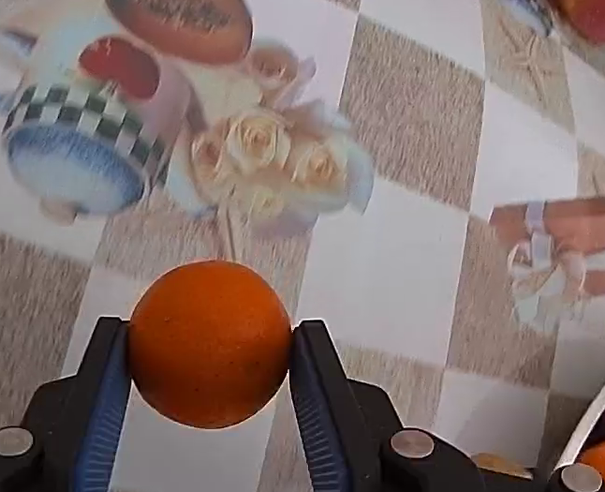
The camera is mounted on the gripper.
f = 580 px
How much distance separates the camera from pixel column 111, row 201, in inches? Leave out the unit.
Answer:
6.7
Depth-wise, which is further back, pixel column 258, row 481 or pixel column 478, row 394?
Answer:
pixel column 478, row 394
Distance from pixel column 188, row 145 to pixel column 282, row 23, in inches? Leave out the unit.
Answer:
2.5
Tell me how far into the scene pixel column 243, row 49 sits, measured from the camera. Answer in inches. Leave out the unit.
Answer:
7.8
